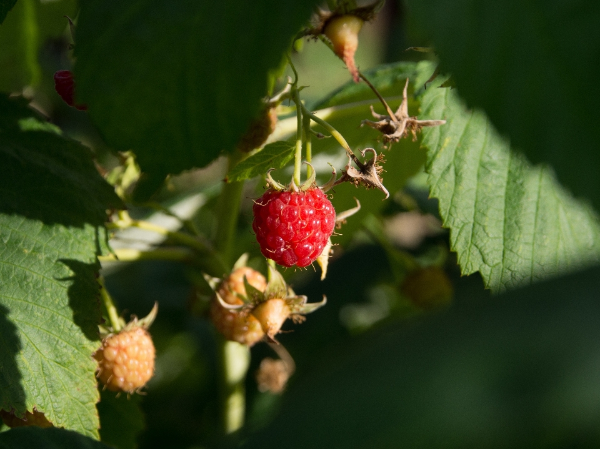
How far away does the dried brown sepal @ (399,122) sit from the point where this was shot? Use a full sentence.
The dried brown sepal @ (399,122) is at a depth of 20.0 centimetres.
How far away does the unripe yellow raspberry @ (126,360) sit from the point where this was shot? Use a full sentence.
The unripe yellow raspberry @ (126,360) is at a depth of 21.1 centimetres.
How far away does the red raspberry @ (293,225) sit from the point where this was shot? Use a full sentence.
The red raspberry @ (293,225) is at a depth of 18.6 centimetres.
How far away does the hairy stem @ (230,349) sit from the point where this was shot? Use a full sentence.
The hairy stem @ (230,349) is at a depth of 24.9 centimetres.
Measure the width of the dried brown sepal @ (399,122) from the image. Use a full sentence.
The true width of the dried brown sepal @ (399,122) is 1.9 centimetres.
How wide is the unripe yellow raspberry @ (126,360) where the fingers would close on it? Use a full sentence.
The span of the unripe yellow raspberry @ (126,360) from edge to edge is 1.5 centimetres.
